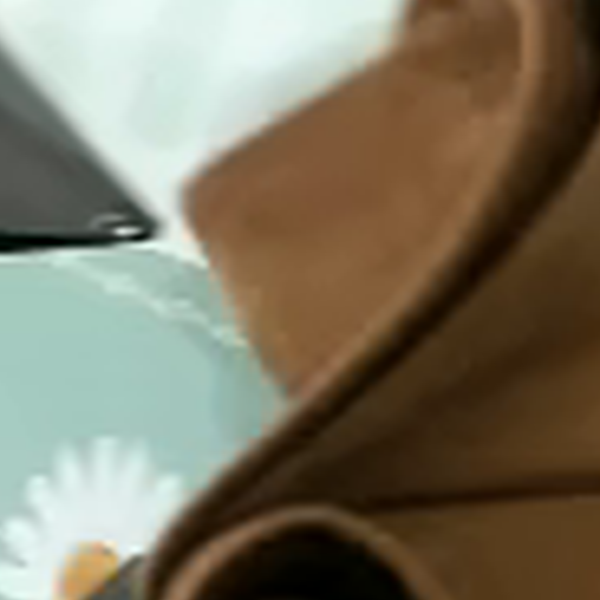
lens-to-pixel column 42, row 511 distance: 23.5 inches.
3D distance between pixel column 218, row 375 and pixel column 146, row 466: 1.9 inches.
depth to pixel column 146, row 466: 22.3 inches.
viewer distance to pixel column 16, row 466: 24.1 inches.
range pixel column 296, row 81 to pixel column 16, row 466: 7.8 inches.
